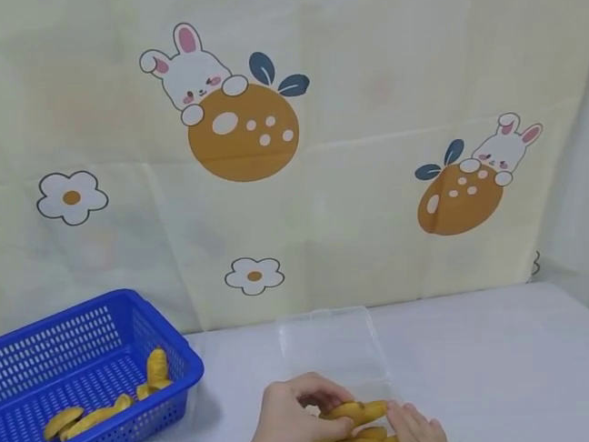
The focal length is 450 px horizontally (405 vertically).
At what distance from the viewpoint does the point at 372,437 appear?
0.494m

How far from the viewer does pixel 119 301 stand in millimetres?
694

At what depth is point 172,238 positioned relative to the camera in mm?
623

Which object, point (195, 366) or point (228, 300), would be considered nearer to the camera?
point (195, 366)

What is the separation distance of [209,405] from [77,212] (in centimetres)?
34.8

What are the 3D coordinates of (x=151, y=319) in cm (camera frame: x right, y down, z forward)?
(-20.4, 15.5, 61.6)

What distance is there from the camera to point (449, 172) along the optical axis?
652 millimetres

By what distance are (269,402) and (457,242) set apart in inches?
17.13

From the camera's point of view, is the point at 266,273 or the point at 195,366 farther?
the point at 266,273

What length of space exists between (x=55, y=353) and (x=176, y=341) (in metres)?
0.221

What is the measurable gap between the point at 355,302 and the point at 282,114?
0.392m

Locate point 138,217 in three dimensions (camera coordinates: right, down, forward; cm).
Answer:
(-21.8, -0.6, 60.4)

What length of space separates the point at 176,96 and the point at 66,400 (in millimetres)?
496

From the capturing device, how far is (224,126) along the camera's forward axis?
52.8 cm

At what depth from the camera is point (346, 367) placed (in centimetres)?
63.8

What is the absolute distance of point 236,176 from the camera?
1.883 ft

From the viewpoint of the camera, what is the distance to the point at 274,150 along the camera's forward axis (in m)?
0.559

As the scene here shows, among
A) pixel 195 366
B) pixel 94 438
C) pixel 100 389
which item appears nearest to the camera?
pixel 94 438

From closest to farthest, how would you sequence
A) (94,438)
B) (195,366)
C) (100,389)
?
(94,438)
(195,366)
(100,389)

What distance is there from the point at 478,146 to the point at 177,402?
0.547 m

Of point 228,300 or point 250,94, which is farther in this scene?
point 228,300

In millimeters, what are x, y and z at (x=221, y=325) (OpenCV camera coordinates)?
(-126, 199, 752)

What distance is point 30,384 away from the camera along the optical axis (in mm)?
626
